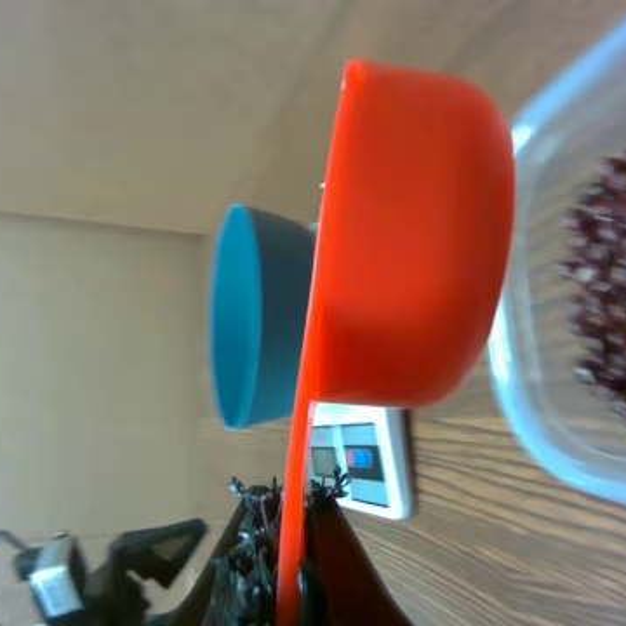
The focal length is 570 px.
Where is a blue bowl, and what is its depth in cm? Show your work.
Position in the image: (266, 244)
Edges: (241, 426), (270, 214)
Apparent size = sqrt((270 - 241)^2 + (426 - 214)^2) = 214 px
Real size: about 14.4 cm
Distance from the camera = focal length * real size / apparent size = 570 * 14.4 / 214 = 38.4 cm
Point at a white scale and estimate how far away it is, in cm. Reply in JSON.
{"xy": [360, 440], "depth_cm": 39.4}
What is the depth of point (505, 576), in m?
0.279
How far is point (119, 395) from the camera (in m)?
1.097
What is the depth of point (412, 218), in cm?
9.0
